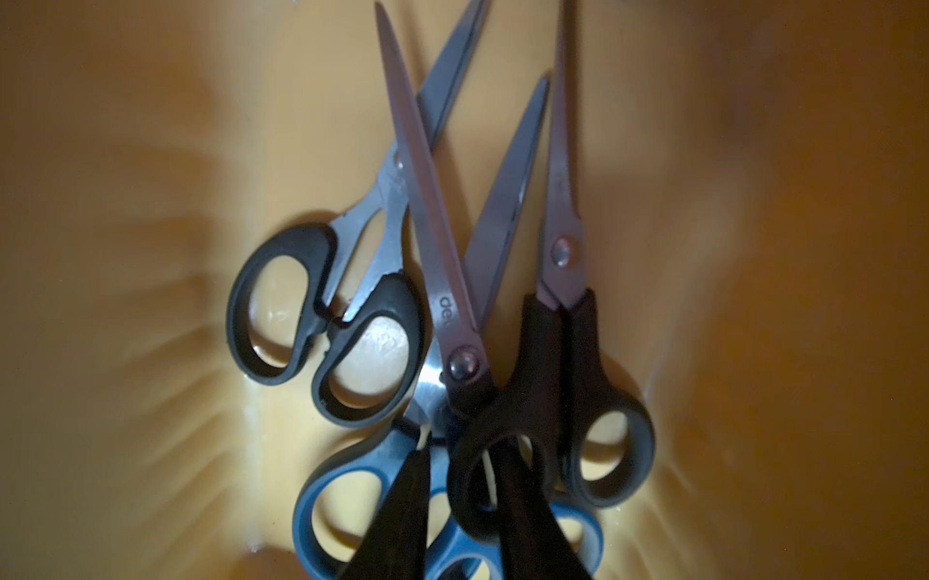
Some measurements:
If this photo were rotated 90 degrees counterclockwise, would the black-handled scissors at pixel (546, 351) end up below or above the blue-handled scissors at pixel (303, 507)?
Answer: above
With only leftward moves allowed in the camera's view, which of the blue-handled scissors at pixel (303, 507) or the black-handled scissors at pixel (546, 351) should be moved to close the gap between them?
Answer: the black-handled scissors
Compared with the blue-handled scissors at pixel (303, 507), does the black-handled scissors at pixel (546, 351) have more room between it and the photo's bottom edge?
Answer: yes
